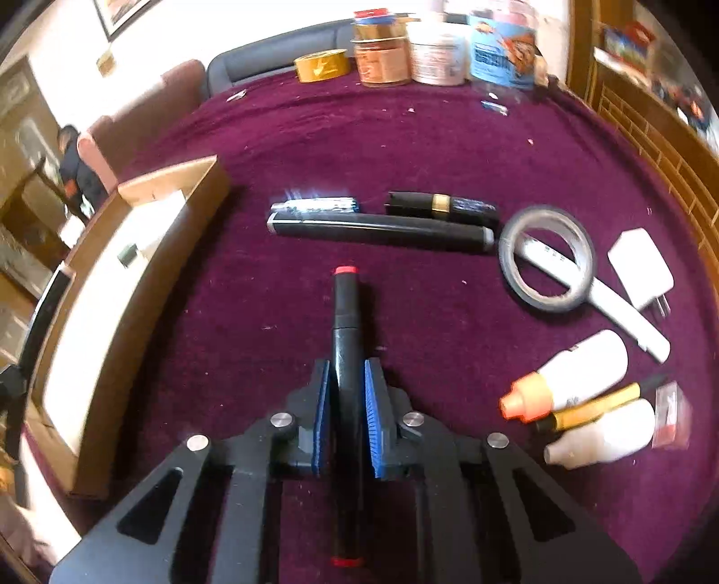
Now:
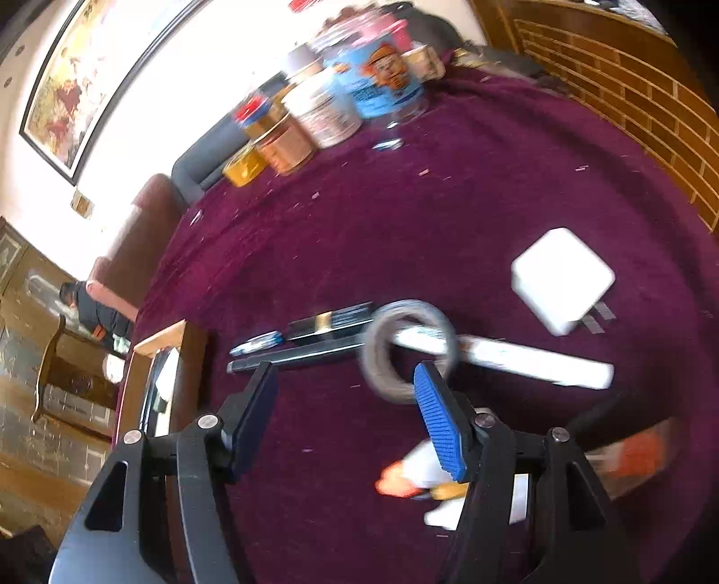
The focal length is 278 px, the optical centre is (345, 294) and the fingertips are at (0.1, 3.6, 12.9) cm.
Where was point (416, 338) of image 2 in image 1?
[541, 255]
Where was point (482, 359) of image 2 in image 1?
[596, 301]
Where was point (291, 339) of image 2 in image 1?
[392, 207]
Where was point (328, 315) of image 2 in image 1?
[446, 197]
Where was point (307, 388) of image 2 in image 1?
[391, 269]
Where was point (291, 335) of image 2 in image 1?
[389, 203]
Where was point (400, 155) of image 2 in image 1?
[505, 120]
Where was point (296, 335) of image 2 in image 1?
[400, 204]
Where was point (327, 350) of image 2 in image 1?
[446, 231]
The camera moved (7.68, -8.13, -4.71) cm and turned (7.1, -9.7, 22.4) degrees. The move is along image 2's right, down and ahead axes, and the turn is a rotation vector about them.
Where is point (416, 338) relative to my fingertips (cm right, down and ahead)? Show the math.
In image 1: (541, 255)
Lens distortion: too large to triangulate
Depth by eye ~ 16.2 cm
Right of the camera = (x - centre x) * depth / focal length = (416 - 345) * 16.2 / 278 = 4.1 cm
Down from the camera = (y - centre y) * depth / focal length = (338 - 294) * 16.2 / 278 = 2.6 cm
Offset = (right, down, depth) - fingertips = (4.1, 2.6, 16.2) - (0.1, 3.6, 12.9) = (4.0, -1.0, 3.3) cm
Would the fingertips close on that exact spot? no
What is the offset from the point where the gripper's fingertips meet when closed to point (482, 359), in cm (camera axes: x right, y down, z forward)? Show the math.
In image 1: (596, 301)
Lens distortion: too large to triangulate
Depth by eye ~ 13.6 cm
Right of the camera ~ 7.5 cm
Down from the camera ~ 3.5 cm
Offset = (right, down, depth) - fingertips = (7.5, 3.5, 13.6) - (0.1, 3.6, 12.9) = (7.4, -0.1, 0.7) cm
Would the fingertips close on that exact spot? no
